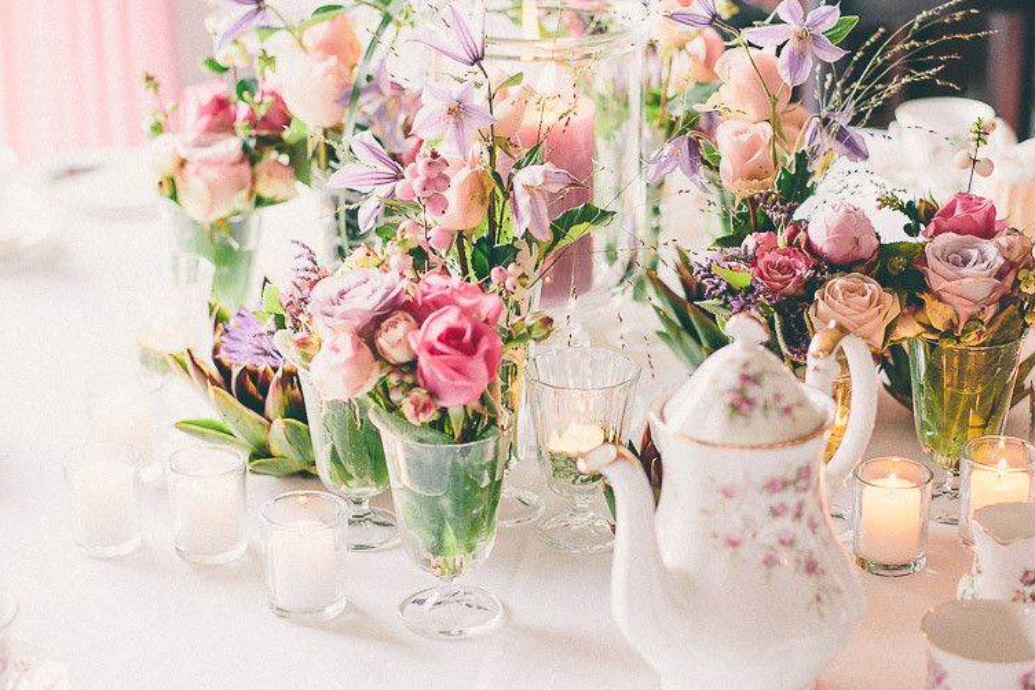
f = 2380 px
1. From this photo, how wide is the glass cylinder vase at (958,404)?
0.2ft
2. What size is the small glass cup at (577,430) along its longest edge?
0.4ft
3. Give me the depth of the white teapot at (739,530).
4.3ft
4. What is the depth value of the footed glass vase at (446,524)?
4.7ft
